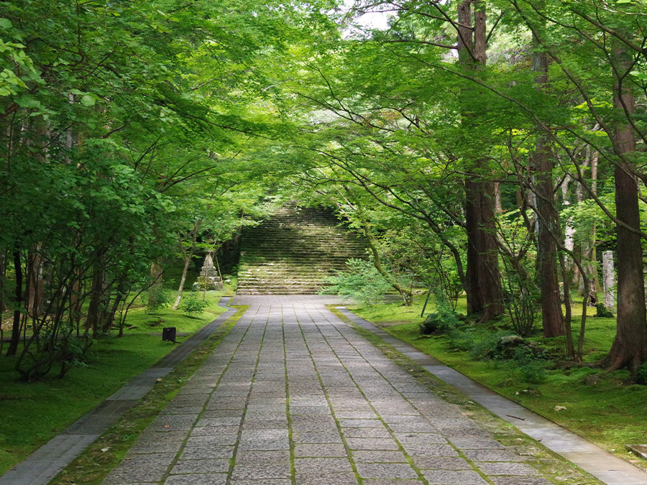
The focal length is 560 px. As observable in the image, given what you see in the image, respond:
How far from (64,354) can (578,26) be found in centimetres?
701

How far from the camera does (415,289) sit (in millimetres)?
22188

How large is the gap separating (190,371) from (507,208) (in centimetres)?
2288

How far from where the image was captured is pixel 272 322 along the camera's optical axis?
15.1 m

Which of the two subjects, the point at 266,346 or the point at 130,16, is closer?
the point at 130,16

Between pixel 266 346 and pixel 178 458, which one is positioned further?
pixel 266 346

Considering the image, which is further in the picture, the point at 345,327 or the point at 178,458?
the point at 345,327

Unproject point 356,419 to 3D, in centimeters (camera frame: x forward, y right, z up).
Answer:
(524, 31, -166)

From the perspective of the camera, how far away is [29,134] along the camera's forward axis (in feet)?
18.8

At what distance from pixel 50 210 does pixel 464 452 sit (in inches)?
182

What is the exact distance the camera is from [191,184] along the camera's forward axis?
1203 cm

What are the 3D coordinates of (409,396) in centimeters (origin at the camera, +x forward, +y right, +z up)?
(637, 97, -175)

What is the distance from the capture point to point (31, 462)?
4121 millimetres

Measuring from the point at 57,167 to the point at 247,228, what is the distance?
82.3 feet

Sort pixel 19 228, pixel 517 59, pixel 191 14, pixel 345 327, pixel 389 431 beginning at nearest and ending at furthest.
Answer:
pixel 389 431, pixel 19 228, pixel 191 14, pixel 345 327, pixel 517 59

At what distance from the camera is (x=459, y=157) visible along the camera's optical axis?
408 inches

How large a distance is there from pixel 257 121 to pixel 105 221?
396 cm

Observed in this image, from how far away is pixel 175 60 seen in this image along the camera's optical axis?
7422 mm

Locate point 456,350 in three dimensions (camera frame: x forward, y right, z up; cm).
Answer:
(1012, 239, -194)

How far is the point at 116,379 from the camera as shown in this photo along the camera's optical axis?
745 cm

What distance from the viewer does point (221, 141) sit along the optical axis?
28.5ft

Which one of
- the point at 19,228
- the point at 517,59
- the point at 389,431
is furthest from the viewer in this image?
the point at 517,59

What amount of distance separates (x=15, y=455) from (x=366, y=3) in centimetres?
838
